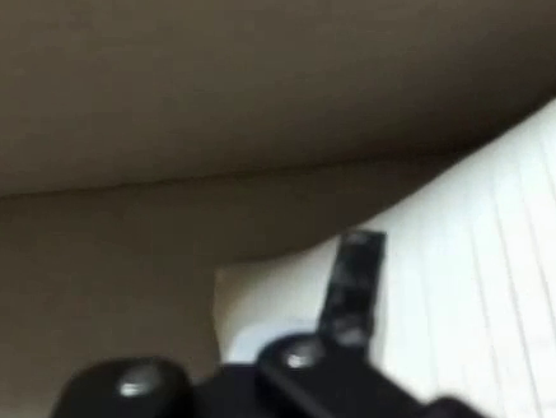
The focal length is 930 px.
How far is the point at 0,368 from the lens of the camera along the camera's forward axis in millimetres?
530

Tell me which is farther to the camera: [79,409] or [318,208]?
[318,208]

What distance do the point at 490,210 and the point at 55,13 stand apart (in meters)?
0.192

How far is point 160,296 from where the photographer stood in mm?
536

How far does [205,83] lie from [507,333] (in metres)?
0.198

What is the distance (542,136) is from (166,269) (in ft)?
0.822

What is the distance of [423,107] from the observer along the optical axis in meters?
0.497

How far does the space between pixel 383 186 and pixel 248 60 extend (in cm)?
13.7

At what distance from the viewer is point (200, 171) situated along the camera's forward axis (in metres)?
0.537

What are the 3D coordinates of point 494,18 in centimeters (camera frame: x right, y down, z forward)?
(10.4, -9.2, 43.7)

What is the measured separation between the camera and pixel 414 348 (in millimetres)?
357

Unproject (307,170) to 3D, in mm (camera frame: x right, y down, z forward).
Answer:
(18, -23, 550)

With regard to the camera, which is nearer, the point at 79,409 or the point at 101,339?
the point at 79,409

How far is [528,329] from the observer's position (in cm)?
32.4

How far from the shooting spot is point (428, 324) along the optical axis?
359 millimetres

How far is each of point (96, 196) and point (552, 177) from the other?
294mm

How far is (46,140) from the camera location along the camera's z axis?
489mm

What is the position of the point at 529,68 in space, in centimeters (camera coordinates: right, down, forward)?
(13.2, -7.4, 47.7)

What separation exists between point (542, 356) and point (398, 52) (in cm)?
18.7

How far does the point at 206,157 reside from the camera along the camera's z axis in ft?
1.712
